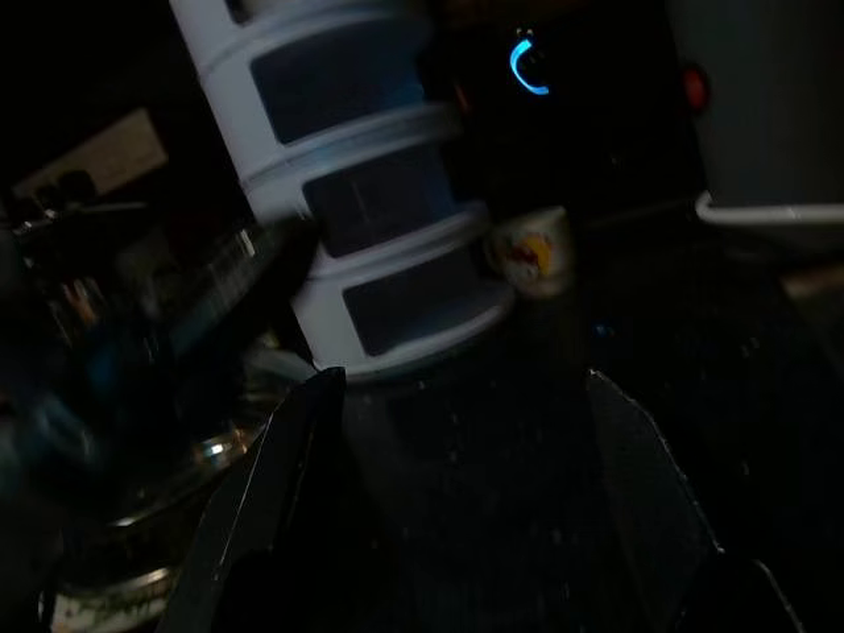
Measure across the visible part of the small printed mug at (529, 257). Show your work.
Physical size ~ 8.2 cm
Opposite edges: (496, 266), (573, 247)
Size in pixels = sqrt((573 - 496)**2 + (266 - 247)**2) = 79 px
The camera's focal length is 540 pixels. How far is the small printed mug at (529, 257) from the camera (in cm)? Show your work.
Depth = focal length * physical size / size in pixels = 540 * 8.2 / 79 = 56.1 cm
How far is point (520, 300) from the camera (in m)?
0.576
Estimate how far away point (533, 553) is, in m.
0.216
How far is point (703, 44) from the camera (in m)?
0.416
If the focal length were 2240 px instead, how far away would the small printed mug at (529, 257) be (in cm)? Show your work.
Depth = focal length * physical size / size in pixels = 2240 * 8.2 / 79 = 232.5 cm
